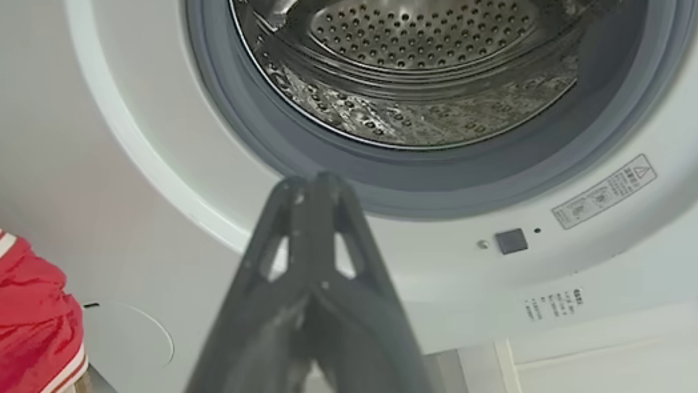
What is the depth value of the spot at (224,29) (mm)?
464 millimeters

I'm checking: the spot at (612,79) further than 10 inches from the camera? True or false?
true

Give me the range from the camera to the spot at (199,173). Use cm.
53.5 centimeters

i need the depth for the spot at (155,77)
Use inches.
19.2 inches

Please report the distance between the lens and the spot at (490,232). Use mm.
555 millimeters

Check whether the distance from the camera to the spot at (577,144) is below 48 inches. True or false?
true

